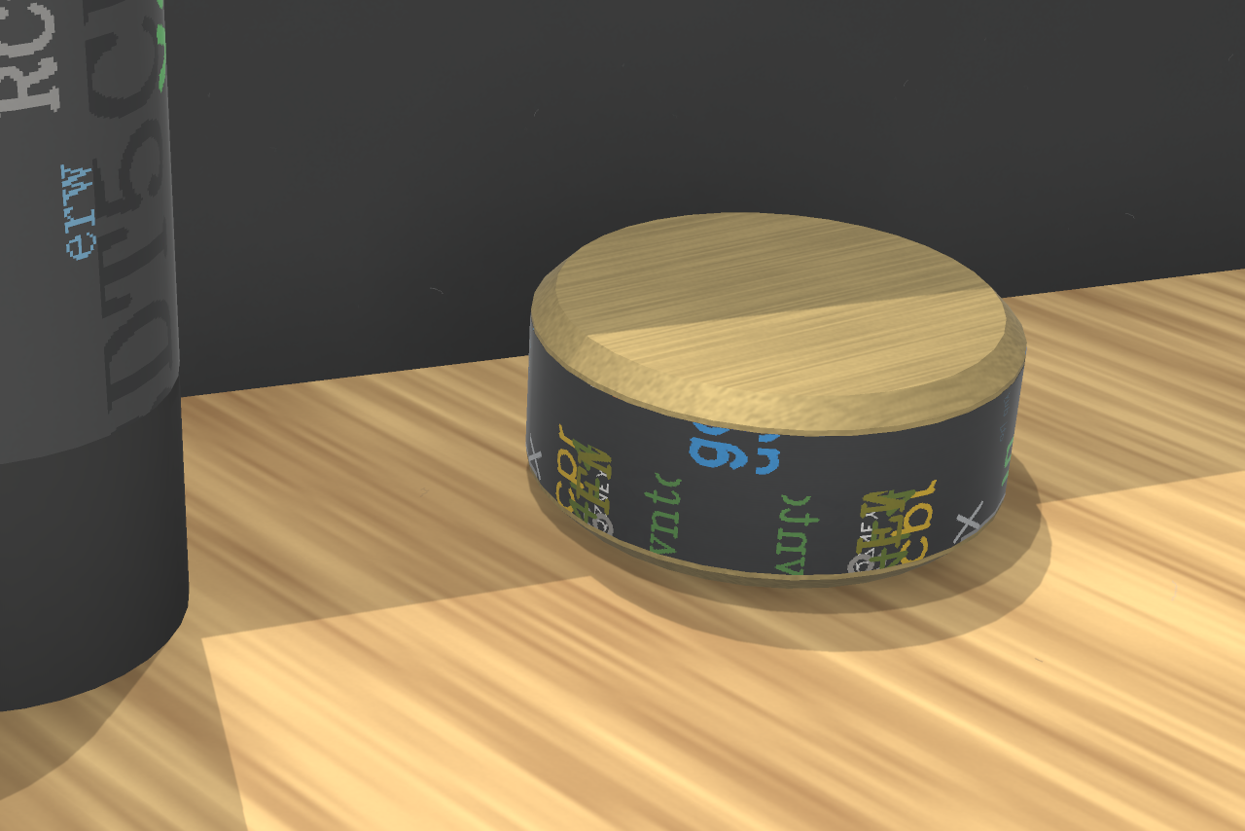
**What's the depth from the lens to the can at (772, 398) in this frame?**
336 mm

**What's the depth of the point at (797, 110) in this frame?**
424 mm

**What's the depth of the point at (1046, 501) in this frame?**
383 mm

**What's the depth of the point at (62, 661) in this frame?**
311 mm

